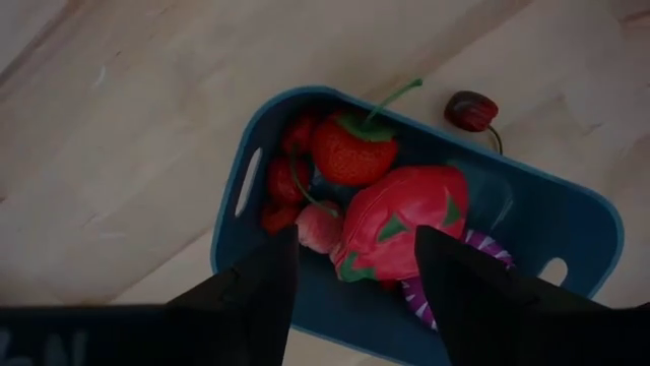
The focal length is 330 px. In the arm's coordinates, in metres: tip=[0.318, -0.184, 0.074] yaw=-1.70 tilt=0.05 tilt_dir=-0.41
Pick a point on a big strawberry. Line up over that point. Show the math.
Big strawberry: at (352, 142)
Spot straight below the gripper: (347, 194)
Offset right in the image ≈ 0.002 m
Offset up in the image ≈ 0.025 m
Image right, in the arm's axes = (cos(yaw), sin(yaw)) = (cos(-1.70), sin(-1.70)) = (-0.129, -0.992)
Image up, in the arm's axes = (-sin(yaw), cos(yaw)) = (0.992, -0.129)
Move = offset right × image right + offset up × image up = 0.002 × (-0.129, -0.992) + 0.025 × (0.992, -0.129) = (0.025, -0.005) m
Goal = tip + move = (0.318, -0.184) + (0.025, -0.005) = (0.343, -0.189) m
Length of the move = √(0.025² + (-0.005)²) = 0.025 m
Already lined up (within 0.02 m)? 0.025 ≥ 0.02, so no
